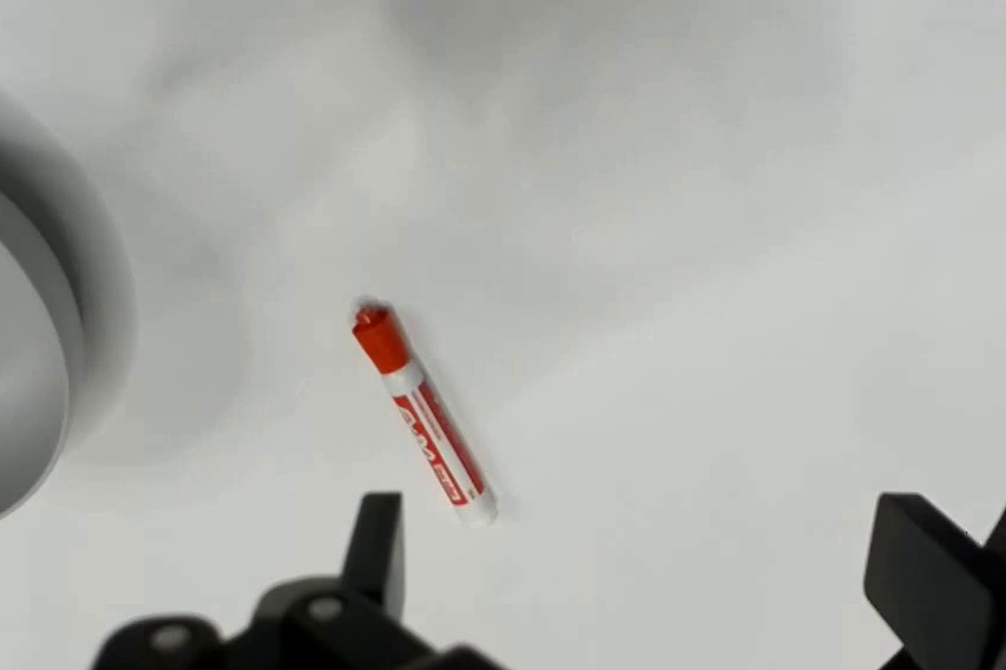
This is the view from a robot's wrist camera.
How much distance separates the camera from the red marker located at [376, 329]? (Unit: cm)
37.2
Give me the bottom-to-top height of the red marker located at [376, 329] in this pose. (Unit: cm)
1.7
